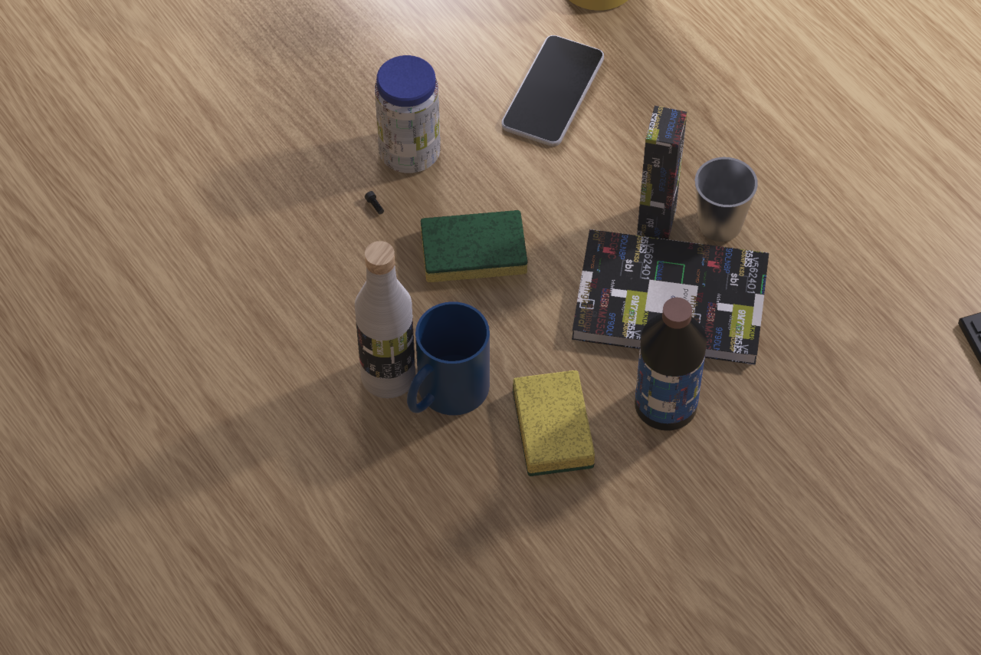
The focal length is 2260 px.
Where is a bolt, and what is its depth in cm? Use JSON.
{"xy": [374, 202], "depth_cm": 259.6}
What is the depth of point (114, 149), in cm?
265.1
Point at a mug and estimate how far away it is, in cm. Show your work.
Location: (451, 343)
Opposite edges: (446, 414), (454, 301)
Apparent size = √((454 - 446)² + (414 - 301)²) = 113 px
True size ≈ 12.6 cm
Distance from the camera = focal length × true size / apparent size = 2260 × 12.6 / 113 = 252.0 cm
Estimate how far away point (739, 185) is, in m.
2.562
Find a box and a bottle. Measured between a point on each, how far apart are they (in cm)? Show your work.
Box: pixel (661, 172), depth ≈ 247.2 cm
Bottle: pixel (385, 326), depth ≈ 234.5 cm
Offset across the image ≈ 34.1 cm
Depth offset = 247.2 - 234.5 = 12.7 cm
Distance = √(offset across the image² + depth offset²) = √(34.1² + 12.7²) = 36.4 cm
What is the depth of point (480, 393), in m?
2.439
